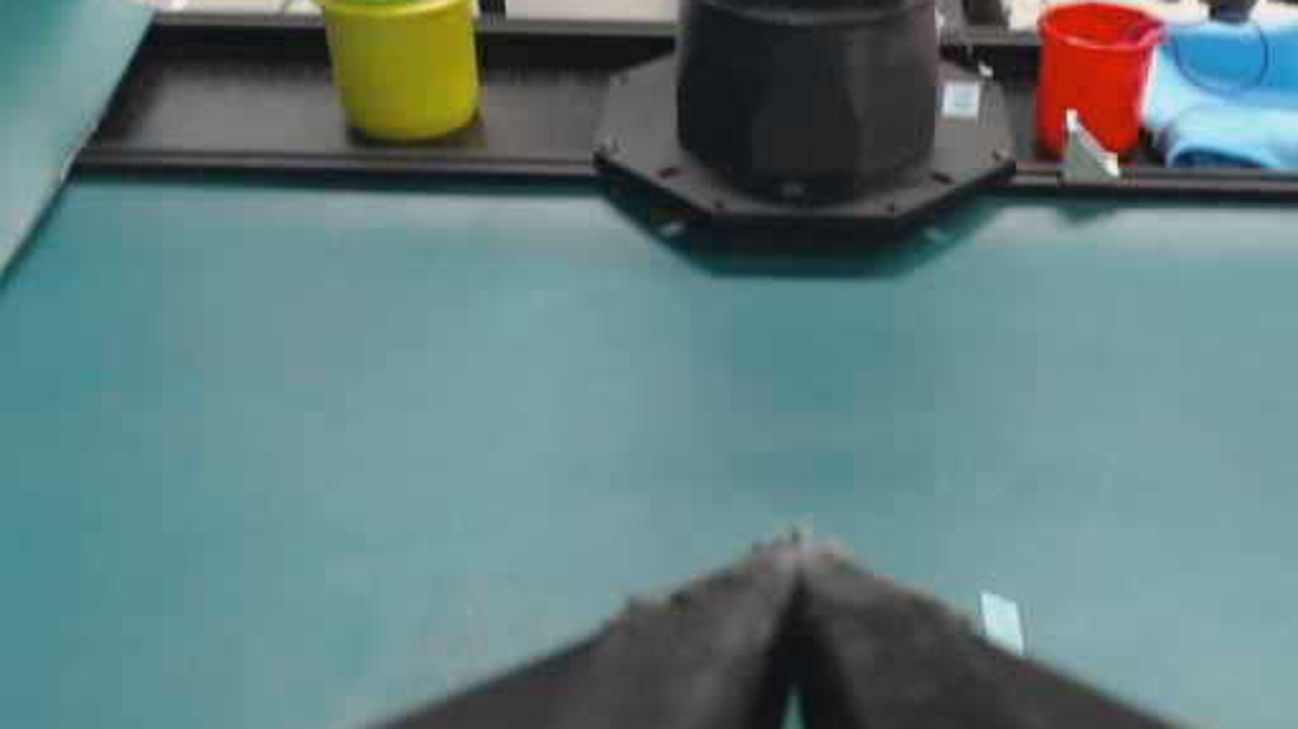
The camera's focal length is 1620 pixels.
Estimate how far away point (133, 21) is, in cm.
92.2
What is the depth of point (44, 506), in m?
0.599
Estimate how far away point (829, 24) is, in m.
0.702
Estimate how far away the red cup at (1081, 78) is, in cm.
83.3
